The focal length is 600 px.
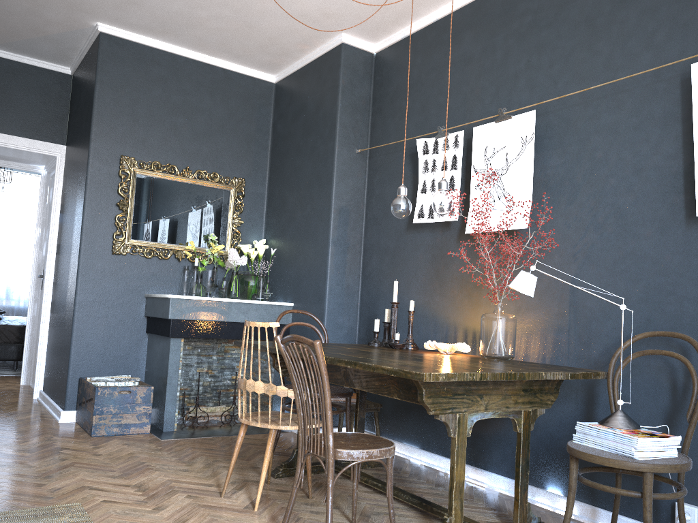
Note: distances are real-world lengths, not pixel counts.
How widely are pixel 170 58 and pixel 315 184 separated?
5.29 feet

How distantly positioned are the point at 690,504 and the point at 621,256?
1.10m

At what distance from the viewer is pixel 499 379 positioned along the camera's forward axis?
2.28 m

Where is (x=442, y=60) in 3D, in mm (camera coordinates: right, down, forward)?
(627, -1408, 4044)

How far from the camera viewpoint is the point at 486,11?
3.75 metres

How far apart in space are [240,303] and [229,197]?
3.54ft

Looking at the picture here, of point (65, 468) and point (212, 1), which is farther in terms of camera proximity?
point (212, 1)

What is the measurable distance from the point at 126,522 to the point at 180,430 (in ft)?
6.15

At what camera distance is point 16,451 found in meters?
3.50

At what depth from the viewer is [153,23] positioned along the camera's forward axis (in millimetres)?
4547

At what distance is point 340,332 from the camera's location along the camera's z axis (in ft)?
14.7

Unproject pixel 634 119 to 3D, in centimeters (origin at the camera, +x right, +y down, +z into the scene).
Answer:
(135, -72, 286)

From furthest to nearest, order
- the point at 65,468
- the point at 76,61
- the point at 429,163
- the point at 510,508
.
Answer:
the point at 76,61 > the point at 429,163 > the point at 65,468 > the point at 510,508

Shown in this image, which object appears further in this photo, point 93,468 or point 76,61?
point 76,61

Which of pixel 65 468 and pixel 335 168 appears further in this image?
pixel 335 168

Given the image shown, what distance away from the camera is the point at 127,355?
15.3ft

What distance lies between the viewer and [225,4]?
165 inches

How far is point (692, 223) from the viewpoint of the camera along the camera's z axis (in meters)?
2.59

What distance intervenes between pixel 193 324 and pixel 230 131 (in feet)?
5.91

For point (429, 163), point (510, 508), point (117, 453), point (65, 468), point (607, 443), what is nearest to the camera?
point (607, 443)

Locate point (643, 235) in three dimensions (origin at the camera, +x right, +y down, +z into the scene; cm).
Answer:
(135, -16, 277)

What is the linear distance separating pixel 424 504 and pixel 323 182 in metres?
2.58

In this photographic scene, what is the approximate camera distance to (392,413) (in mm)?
4134
